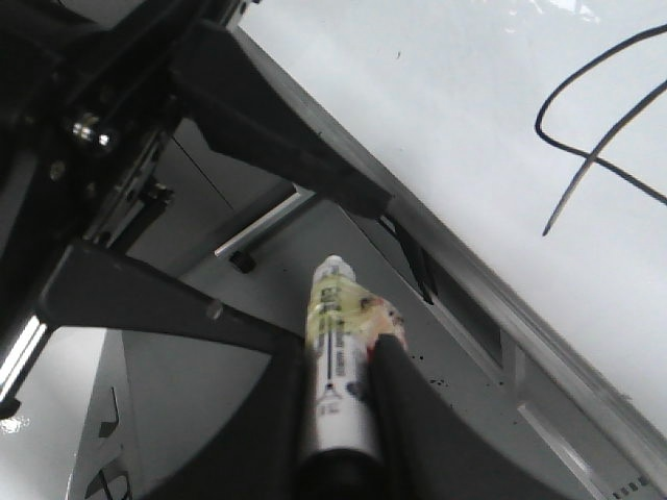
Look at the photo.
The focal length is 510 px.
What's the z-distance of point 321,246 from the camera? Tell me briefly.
Point 321,246 is at a depth of 143.9 cm.

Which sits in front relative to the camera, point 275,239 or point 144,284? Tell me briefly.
In the depth comparison of point 275,239 and point 144,284, the closer one is point 144,284.

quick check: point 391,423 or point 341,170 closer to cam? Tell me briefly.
Of point 391,423 and point 341,170, nearest the camera position is point 391,423.

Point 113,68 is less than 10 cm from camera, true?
No.

